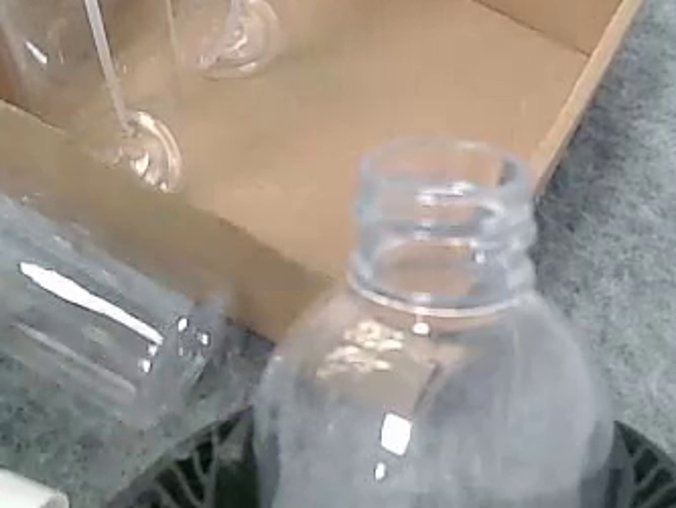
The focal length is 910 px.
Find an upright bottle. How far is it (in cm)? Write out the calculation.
Position in the image: (433, 415)
Opposite edges: (256, 460), (605, 460)
Apparent span = 605 − 256 = 349 px
True span ≈ 4.8 cm
Distance = focal length × true span ÷ apparent span = 910 × 4.8 ÷ 349 = 12.5 cm
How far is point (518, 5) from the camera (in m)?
0.33
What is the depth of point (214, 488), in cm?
11.9
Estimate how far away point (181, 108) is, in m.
0.30
